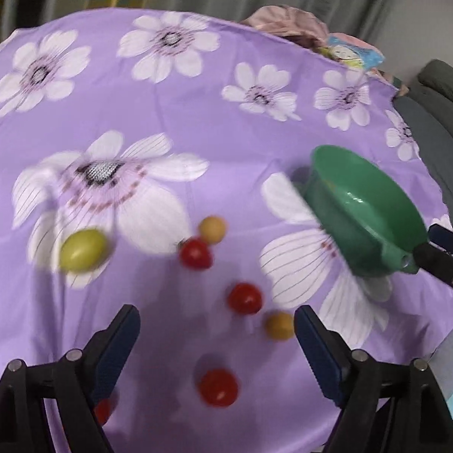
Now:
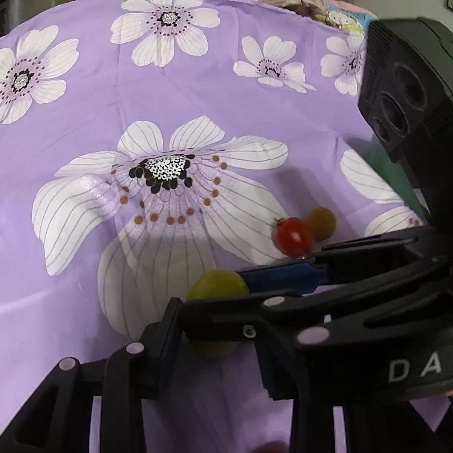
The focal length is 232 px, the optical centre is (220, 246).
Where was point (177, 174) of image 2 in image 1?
[107, 176]
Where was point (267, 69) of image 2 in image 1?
[257, 95]
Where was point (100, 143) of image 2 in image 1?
[77, 144]
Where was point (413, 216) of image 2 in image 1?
[327, 240]
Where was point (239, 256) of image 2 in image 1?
[131, 242]
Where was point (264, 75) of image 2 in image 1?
[250, 101]
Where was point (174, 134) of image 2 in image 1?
[132, 145]
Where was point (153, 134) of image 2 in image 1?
[115, 143]
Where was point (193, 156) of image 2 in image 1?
[123, 164]
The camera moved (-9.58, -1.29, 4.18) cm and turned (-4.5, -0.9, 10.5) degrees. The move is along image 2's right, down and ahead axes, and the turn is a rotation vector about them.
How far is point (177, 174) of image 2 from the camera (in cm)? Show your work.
In image 1: (107, 176)
Lens distortion: too large to triangulate
Depth ≈ 16.9 cm
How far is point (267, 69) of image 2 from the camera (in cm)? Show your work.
In image 1: (257, 95)
Lens distortion: too large to triangulate
Depth ≈ 47.0 cm
